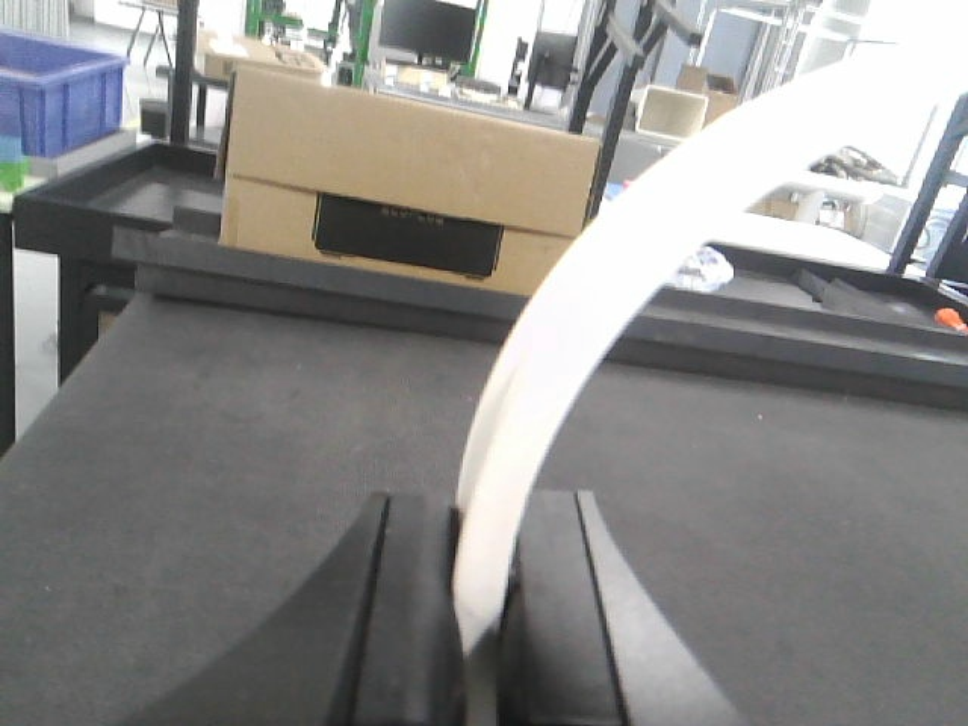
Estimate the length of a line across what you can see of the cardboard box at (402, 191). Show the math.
True span ≈ 21.7 cm
Opposite edges: (388, 272), (419, 104)
Span in the image = √((419 − 388)² + (272 − 104)²) = 171 px
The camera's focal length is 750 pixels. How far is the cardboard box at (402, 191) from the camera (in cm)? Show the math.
Depth = focal length × true span / span in the image = 750 × 21.7 / 171 = 95.2 cm
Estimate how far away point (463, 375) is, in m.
0.915
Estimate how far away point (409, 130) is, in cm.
93.1
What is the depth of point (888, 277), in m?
1.953
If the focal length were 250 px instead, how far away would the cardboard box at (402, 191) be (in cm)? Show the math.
Depth = focal length × true span / span in the image = 250 × 21.7 / 171 = 31.7 cm
